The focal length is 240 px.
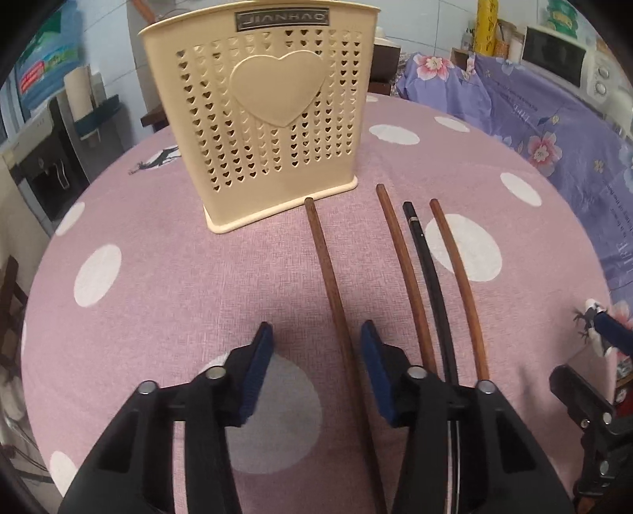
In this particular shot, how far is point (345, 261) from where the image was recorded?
15.6 cm

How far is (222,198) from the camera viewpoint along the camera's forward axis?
0.504ft

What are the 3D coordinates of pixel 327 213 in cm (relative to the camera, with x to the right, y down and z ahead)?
(0.8, -4.0, 18.4)

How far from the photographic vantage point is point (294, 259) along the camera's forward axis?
15.7cm

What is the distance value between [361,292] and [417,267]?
4.5 centimetres

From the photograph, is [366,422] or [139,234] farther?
[139,234]

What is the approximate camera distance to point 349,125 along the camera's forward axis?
15.6 centimetres

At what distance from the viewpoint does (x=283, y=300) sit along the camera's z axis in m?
0.140

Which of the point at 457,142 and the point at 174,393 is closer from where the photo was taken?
the point at 174,393

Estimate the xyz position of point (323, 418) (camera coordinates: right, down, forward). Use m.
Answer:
(0.003, 0.074, 0.100)

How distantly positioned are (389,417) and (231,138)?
0.513 ft

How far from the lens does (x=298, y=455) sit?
0.088m

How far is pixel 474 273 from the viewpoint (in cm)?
14.8

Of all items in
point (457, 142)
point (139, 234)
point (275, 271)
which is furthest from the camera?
point (457, 142)

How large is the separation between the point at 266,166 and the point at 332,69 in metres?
0.079

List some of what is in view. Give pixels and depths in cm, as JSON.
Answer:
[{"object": "pink dotted tablecloth", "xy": [158, 285], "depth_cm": 14.6}, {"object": "cream heart-pattern utensil holder", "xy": [261, 115], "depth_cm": 11.9}]

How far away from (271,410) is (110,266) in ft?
0.600

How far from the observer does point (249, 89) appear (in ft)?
0.336
